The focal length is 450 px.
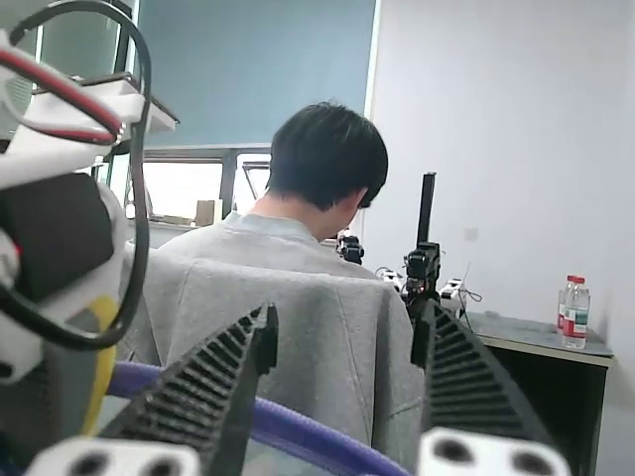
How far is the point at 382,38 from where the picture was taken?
65.94 inches

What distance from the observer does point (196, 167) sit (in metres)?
2.069

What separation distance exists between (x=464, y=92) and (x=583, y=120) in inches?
14.50

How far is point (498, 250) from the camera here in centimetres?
143.0

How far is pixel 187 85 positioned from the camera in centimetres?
212.8

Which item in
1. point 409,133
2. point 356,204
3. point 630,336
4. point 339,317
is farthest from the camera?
point 409,133

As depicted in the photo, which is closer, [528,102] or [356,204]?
[356,204]

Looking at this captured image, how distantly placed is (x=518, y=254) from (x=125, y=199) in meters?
1.824

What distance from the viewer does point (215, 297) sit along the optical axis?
0.499 m

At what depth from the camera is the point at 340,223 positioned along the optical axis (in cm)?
68.4

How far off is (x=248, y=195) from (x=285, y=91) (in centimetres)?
45.9

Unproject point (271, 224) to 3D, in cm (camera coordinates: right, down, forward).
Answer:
(-5.5, -1.2, 60.4)

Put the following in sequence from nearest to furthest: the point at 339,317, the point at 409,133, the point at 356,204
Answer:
1. the point at 339,317
2. the point at 356,204
3. the point at 409,133

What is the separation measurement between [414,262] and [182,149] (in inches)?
59.28

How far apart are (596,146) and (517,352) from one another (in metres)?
0.646

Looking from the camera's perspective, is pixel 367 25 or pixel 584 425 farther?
pixel 367 25

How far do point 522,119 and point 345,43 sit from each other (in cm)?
72.9

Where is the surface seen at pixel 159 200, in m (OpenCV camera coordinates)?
(-0.734, -0.157, 2.167)

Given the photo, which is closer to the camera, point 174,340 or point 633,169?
point 174,340

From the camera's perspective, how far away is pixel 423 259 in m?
0.939

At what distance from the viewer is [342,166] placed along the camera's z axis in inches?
25.02

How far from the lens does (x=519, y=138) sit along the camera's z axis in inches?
56.19

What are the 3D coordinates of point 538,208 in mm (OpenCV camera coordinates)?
(695, -76, 1386)
